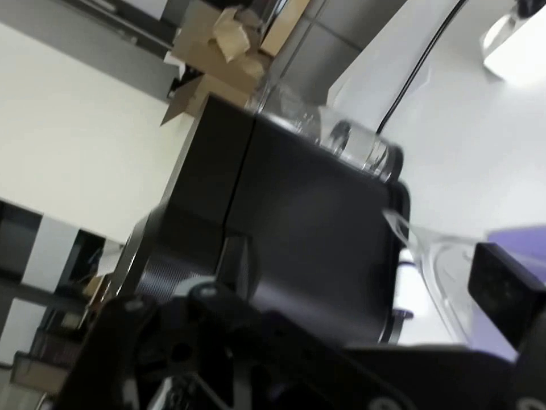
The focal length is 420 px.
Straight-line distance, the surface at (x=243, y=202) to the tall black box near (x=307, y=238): 0.09 m.
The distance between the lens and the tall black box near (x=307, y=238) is 0.50 m.
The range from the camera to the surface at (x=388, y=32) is 0.83 m.
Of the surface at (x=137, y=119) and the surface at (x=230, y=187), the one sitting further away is the surface at (x=137, y=119).
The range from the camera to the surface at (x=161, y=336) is 0.11 m.
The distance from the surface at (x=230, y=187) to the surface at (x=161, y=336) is 0.39 m.
